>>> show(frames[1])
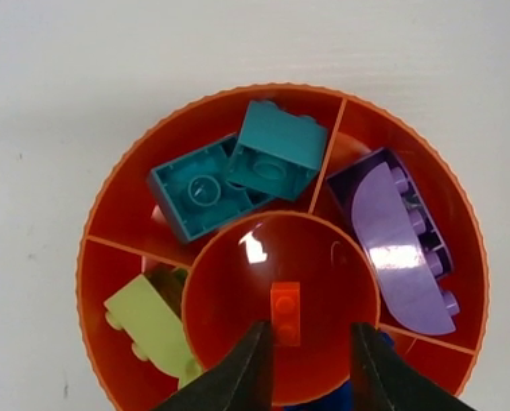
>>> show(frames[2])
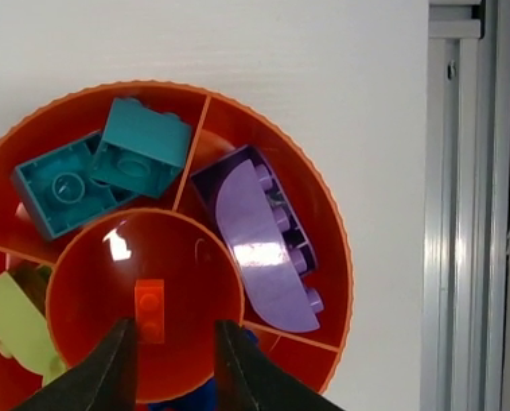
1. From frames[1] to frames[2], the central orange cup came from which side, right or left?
right
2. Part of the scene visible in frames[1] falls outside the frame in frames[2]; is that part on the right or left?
left
